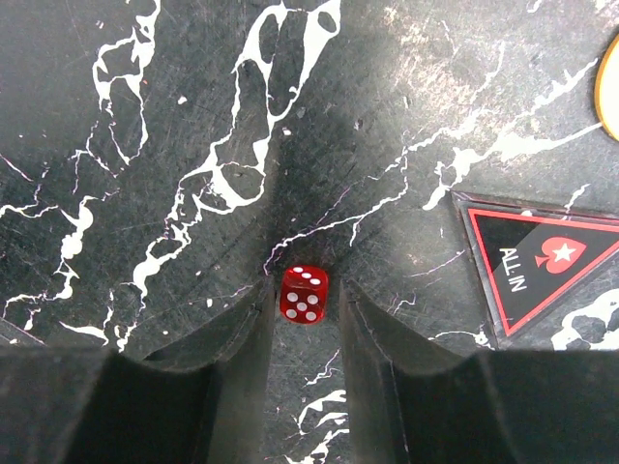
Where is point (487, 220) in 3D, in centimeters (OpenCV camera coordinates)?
(6.4, -0.5, 13.6)

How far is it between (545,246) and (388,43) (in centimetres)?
9.1

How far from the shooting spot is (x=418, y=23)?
0.390 ft

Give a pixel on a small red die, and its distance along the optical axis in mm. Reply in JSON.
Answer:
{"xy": [305, 295], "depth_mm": 144}

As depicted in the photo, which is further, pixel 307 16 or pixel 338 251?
pixel 338 251

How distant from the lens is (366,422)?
0.075 metres

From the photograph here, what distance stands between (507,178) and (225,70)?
0.349ft

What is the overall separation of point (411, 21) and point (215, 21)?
0.064m

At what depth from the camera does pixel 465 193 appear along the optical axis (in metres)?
0.139

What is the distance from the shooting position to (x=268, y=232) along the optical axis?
15.3 cm

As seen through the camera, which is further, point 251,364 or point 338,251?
point 338,251

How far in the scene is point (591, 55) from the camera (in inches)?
4.63

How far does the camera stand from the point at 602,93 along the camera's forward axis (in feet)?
0.391

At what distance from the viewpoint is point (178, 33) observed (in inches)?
4.99

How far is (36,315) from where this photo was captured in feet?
0.602

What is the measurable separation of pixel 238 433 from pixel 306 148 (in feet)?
0.317

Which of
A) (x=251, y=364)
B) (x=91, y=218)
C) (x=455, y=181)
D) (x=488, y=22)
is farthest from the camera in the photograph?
(x=91, y=218)

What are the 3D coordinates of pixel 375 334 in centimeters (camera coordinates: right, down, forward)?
(1.5, 2.3, 8.8)

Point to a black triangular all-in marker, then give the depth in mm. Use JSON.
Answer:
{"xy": [542, 266], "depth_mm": 140}
